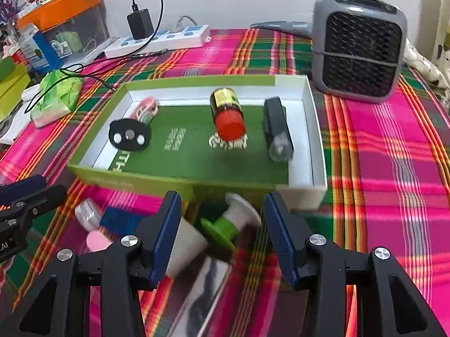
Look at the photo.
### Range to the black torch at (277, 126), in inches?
That's 7.8 inches.

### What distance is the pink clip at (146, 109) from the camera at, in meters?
Around 0.261 meters.

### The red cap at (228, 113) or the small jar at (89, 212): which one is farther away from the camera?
I think the red cap.

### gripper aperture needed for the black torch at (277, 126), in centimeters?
2.2 centimeters wide.

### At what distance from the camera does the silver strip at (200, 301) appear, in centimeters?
The camera is 12.9 centimeters from the silver strip at (200, 301).

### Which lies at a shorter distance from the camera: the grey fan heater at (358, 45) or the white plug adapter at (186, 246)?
That's the white plug adapter.

